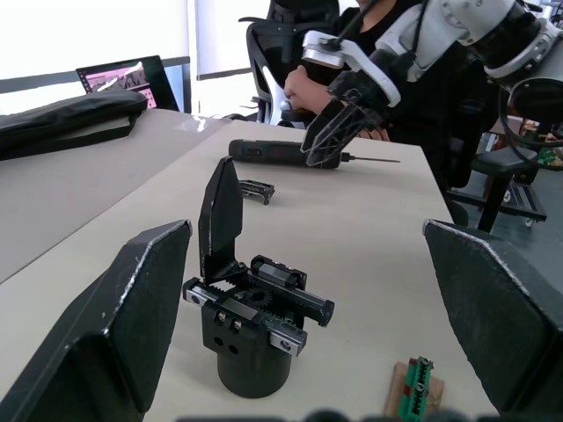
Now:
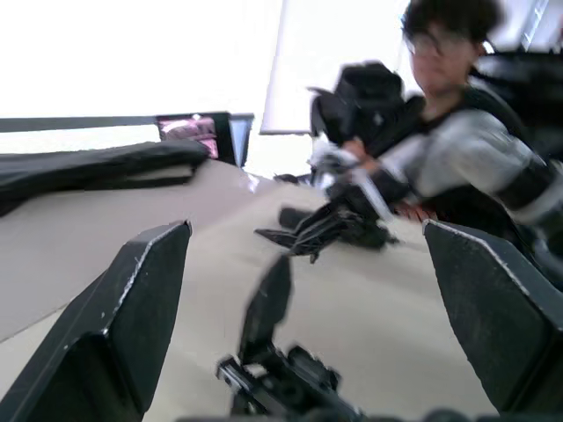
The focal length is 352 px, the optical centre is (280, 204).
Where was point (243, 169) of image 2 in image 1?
[185, 112]
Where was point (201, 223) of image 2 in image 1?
[150, 171]
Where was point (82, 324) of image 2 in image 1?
on the gripper
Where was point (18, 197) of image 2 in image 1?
out of view
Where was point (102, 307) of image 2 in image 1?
on the gripper
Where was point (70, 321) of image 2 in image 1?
on the gripper
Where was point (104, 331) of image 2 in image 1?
on the gripper
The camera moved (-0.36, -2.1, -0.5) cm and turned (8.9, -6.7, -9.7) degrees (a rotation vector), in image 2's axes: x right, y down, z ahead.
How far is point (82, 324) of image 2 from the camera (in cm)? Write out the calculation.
In image 1: it moves with the camera, so can't triangulate
Depth ≈ 5.9 cm
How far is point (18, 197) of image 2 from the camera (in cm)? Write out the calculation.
In image 1: out of view, so can't triangulate
Depth ≈ 46.7 cm
